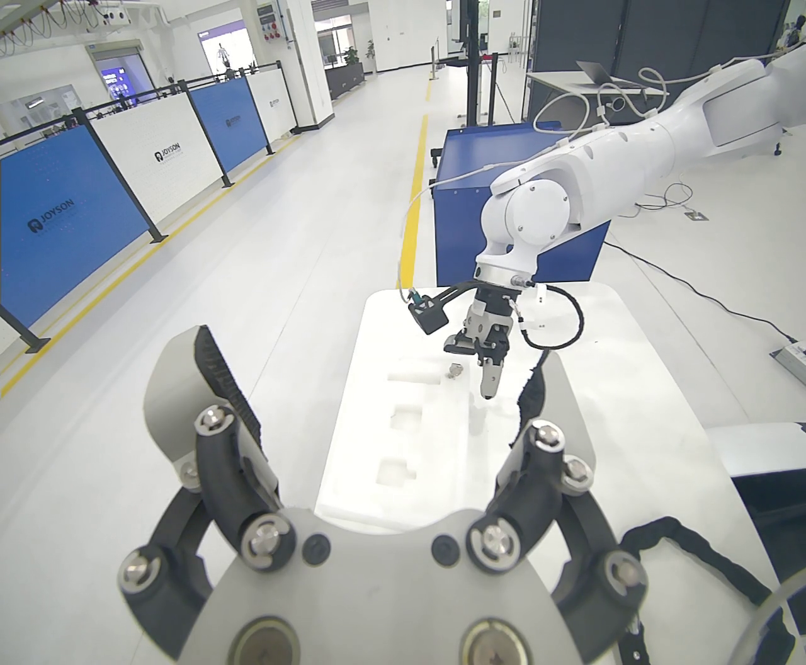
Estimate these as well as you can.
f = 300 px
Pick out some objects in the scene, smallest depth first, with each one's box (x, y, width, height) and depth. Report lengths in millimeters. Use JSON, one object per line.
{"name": "white desk", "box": [315, 283, 462, 382], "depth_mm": 464}
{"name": "laptop", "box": [577, 61, 68, 28], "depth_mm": 1865}
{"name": "white desk", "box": [526, 71, 137, 26], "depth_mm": 2044}
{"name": "white partition panel", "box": [93, 94, 129, 129], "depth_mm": 2860}
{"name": "blue partition panel", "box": [190, 78, 76, 93], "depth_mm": 3727}
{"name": "white partition panel", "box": [247, 69, 50, 73], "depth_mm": 4568}

